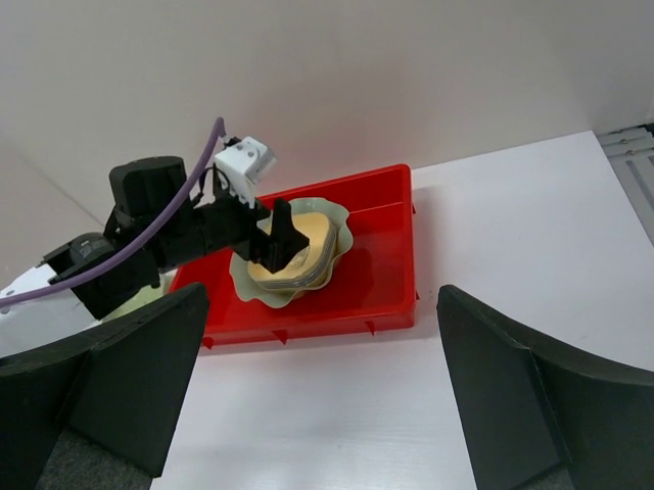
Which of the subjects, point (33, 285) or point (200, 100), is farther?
point (200, 100)

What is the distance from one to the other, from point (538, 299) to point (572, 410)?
52.3cm

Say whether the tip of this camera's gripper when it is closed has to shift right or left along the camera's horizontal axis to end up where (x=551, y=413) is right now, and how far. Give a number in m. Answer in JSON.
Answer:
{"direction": "right", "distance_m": 0.044}

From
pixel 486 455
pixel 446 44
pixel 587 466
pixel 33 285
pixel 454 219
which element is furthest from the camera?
pixel 454 219

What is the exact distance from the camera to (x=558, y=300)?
52.0 centimetres

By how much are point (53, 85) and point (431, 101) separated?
26.04 inches

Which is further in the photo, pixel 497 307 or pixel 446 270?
pixel 446 270

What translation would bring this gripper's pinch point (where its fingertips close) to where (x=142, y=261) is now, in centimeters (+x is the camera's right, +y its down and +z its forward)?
(-18.0, 0.0, 23.5)

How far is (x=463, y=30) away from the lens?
22.52 inches

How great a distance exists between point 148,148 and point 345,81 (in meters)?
0.43

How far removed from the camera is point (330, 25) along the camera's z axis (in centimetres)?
58.2

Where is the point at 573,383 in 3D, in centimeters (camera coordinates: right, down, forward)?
(3.8, 2.3, 6.4)

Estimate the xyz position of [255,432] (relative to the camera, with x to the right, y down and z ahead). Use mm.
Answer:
(-112, 266, 558)

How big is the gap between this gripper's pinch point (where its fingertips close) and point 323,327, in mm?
449

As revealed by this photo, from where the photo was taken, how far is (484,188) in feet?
2.25

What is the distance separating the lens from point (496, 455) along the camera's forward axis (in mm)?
95

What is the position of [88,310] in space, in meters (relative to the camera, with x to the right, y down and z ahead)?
(-0.226, 0.063, 0.363)

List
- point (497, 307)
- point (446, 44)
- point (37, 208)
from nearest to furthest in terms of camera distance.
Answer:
point (497, 307)
point (446, 44)
point (37, 208)

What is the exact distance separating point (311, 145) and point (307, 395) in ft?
1.46

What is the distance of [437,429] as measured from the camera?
0.48 m

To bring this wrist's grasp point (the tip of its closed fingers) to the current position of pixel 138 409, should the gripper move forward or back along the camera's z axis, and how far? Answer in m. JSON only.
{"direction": "back", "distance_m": 0.050}

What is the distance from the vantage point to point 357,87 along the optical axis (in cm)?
65.6

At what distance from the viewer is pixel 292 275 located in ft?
2.05

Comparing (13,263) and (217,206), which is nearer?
(217,206)

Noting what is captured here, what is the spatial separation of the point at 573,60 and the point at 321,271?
1.621 feet

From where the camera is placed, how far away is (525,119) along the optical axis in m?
0.68

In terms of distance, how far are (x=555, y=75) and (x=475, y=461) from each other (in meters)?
0.67
